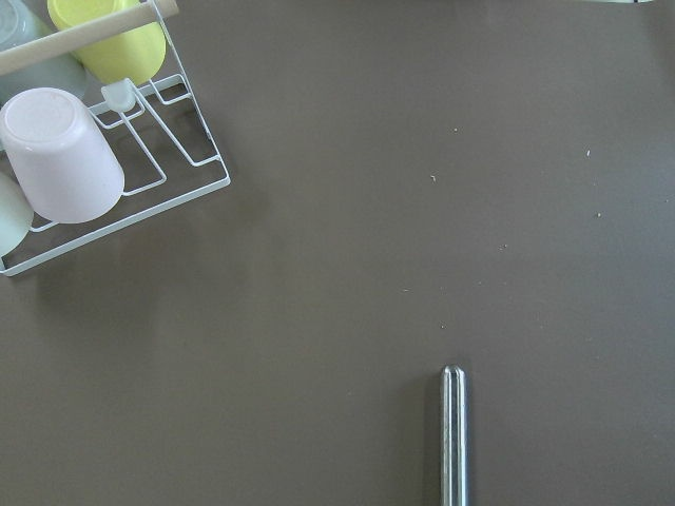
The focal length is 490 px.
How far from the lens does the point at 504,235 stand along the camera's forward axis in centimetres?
50.2

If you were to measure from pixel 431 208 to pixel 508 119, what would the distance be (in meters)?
0.139

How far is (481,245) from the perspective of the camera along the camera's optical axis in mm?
498

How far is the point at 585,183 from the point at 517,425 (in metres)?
0.263

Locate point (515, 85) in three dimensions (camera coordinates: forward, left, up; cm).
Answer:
(55.0, -19.9, 19.1)

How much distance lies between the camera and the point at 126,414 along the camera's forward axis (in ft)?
1.424

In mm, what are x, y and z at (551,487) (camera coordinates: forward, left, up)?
(440, -192, -209)

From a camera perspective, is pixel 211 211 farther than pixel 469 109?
No

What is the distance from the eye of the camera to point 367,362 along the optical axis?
1.509ft

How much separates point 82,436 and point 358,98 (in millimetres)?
424

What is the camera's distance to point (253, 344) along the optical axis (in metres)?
0.457

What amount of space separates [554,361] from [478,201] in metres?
0.174

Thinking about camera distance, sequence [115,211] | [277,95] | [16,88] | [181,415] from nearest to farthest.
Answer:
[16,88], [181,415], [115,211], [277,95]

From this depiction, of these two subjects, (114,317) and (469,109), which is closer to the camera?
(114,317)

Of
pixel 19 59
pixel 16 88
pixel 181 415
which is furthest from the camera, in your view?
pixel 181 415

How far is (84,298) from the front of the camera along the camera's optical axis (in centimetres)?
45.9

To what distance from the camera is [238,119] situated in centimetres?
51.8

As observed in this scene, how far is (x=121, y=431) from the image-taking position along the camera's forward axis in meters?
0.430

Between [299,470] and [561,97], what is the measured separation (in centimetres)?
48.0

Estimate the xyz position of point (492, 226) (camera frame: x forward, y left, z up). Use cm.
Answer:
(50.4, -15.8, 3.1)

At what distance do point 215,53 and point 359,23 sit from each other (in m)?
0.165

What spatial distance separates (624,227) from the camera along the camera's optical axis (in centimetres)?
51.3

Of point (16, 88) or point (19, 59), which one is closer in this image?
point (19, 59)
